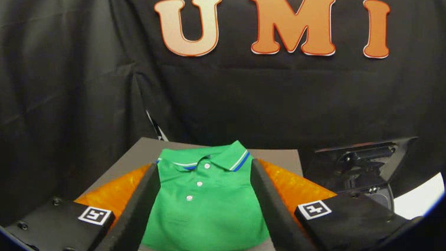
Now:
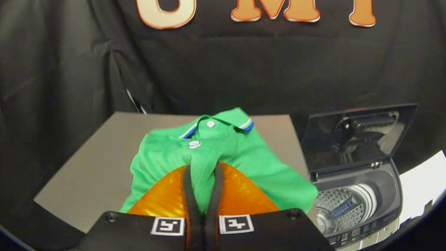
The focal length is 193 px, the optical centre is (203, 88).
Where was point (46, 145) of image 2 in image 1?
[66, 154]
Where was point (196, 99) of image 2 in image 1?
[212, 124]
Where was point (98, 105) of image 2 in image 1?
[118, 122]
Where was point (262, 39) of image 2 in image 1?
[279, 71]
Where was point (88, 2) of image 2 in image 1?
[115, 23]
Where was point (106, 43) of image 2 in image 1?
[130, 65]
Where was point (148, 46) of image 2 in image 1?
[169, 70]
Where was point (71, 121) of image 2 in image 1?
[91, 135]
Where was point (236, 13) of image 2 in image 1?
[256, 46]
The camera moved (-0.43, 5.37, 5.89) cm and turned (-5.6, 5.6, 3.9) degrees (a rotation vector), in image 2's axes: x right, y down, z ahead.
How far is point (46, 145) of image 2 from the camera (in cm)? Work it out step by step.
Match in image 1: (66, 154)
Lens distortion: too large to triangulate
Depth ≈ 62.9 cm
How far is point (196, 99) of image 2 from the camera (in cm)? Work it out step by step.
Match in image 1: (212, 124)
Lens distortion: too large to triangulate
Depth ≈ 104.0 cm
